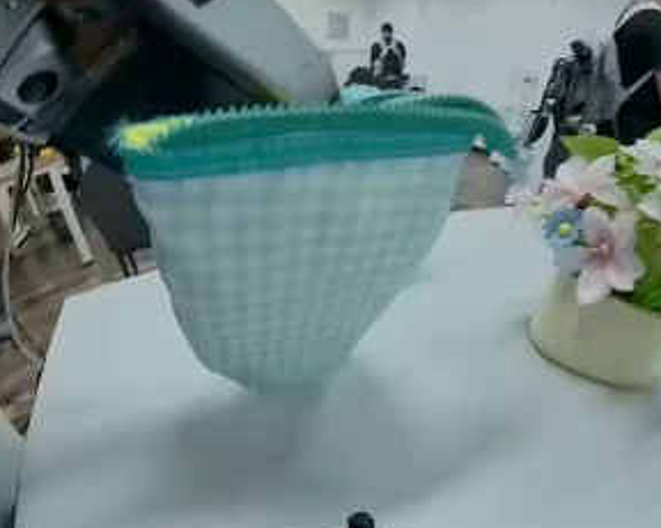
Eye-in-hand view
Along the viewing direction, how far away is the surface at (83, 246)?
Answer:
Roughly 266.2 centimetres.
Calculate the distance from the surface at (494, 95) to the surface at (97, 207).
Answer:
Roughly 469.6 centimetres.
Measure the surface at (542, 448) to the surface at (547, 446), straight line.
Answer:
Roughly 0.5 centimetres.
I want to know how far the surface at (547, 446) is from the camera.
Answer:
Roughly 19.2 centimetres.
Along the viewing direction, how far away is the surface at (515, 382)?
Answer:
Roughly 25.0 centimetres.
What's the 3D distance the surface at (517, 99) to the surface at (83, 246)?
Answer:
Roughly 477.8 centimetres.
